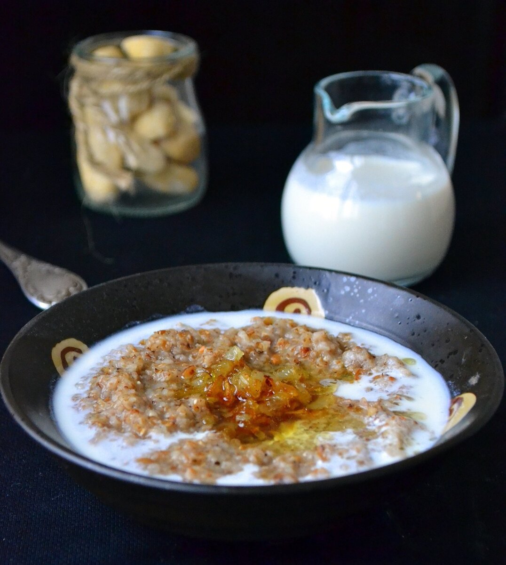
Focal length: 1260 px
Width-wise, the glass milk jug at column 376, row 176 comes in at 0.069 meters.
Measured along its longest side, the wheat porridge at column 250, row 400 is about 0.136 meters.
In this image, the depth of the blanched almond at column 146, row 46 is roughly 0.623 meters.
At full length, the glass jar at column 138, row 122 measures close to 0.091 meters.
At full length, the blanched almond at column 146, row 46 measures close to 0.027 meters.
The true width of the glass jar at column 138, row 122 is 0.062 meters.
